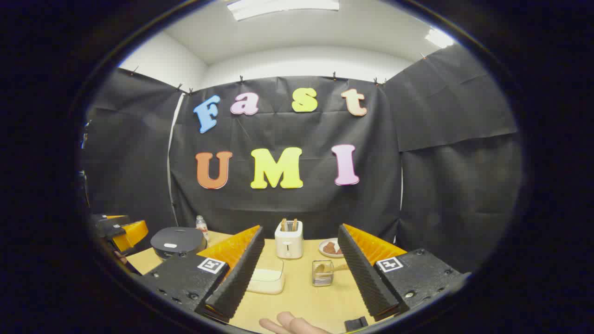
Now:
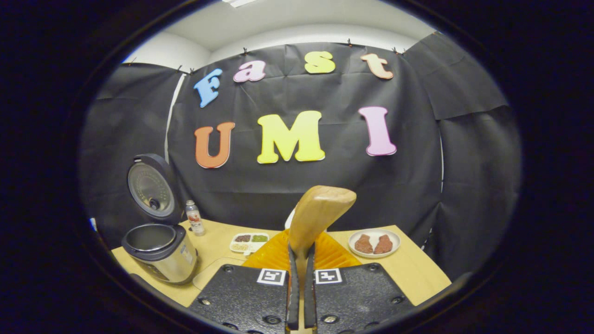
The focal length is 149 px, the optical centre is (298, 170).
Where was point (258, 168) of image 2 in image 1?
[251, 191]
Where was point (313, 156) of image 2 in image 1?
[294, 184]
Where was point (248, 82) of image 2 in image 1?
[243, 115]
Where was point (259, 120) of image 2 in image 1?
[252, 153]
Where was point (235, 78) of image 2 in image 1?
[232, 109]
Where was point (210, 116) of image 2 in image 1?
[210, 142]
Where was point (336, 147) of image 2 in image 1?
[311, 178]
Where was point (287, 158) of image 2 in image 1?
[273, 185]
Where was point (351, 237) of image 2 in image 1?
[321, 243]
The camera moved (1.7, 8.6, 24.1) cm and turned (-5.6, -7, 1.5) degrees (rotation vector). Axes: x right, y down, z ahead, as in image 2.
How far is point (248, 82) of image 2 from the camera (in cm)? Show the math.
Match in image 1: (243, 115)
Lens distortion: too large to triangulate
Depth by eye ≈ 78.8 cm
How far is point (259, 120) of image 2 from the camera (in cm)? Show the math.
Match in image 1: (252, 153)
Lens distortion: too large to triangulate
Depth by eye ≈ 79.0 cm
